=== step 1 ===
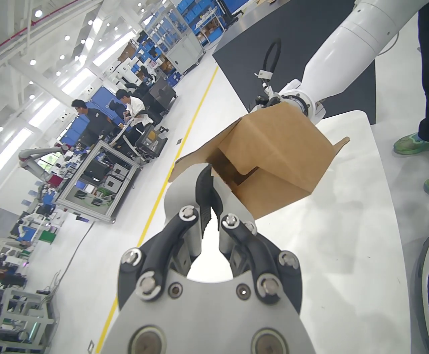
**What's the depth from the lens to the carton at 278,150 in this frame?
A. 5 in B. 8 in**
A. 5 in

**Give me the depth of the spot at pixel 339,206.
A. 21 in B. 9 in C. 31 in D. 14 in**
D. 14 in

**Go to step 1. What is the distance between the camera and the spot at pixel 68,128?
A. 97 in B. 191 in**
B. 191 in

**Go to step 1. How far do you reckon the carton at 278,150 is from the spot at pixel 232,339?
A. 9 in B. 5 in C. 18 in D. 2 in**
B. 5 in

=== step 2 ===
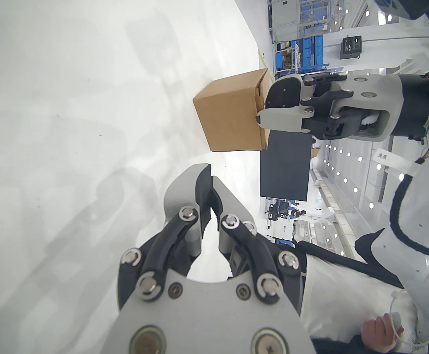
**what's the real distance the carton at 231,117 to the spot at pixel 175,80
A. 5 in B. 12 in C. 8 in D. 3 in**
D. 3 in

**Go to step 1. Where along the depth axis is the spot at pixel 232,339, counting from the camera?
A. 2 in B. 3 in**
A. 2 in

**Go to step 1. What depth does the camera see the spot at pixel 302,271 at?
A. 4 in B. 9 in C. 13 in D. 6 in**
C. 13 in

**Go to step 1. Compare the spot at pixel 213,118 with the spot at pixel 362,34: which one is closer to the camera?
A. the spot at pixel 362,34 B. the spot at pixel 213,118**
A. the spot at pixel 362,34

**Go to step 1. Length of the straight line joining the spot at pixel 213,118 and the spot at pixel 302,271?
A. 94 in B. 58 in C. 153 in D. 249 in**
A. 94 in

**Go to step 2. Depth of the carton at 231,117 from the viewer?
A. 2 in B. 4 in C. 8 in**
C. 8 in

